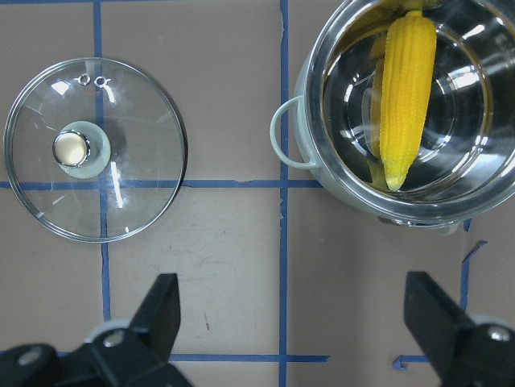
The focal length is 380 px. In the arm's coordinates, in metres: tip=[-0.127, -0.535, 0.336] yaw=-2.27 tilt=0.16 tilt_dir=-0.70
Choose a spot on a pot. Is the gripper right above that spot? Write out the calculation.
Pot: at (462, 172)
Spot straight below the gripper: (279, 208)
Offset right in the image ≈ 0.198 m
Offset up in the image ≈ 0.044 m
Image right, in the arm's axes = (cos(yaw), sin(yaw)) = (cos(-2.27), sin(-2.27)) = (-0.644, -0.765)
Image up, in the arm's axes = (-sin(yaw), cos(yaw)) = (0.765, -0.644)
Move = offset right · image right + offset up · image up = 0.198 · (-0.644, -0.765) + 0.044 · (0.765, -0.644) = (-0.094, -0.180) m
New position = tip + move = (-0.127, -0.535) + (-0.094, -0.180) = (-0.221, -0.715) m
Length of the move = √((-0.094)² + (-0.180)²) = 0.203 m
Lined up (within 0.02 m)? 0.203 ≥ 0.02, so no
